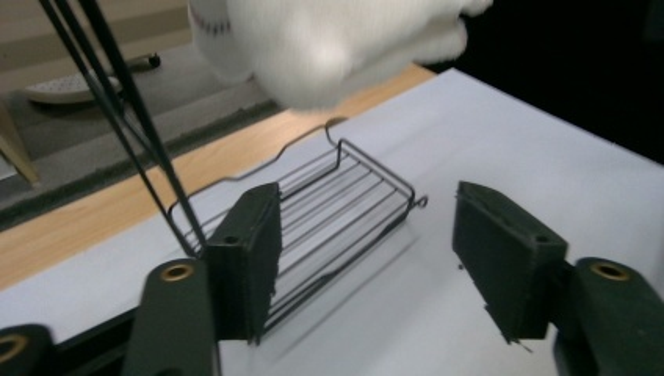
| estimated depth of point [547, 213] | 38.1 cm |
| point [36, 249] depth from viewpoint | 34.6 cm |
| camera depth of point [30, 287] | 29.9 cm |
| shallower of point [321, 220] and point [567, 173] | Point [321, 220] |
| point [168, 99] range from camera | 160.9 cm |
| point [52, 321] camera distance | 27.7 cm |
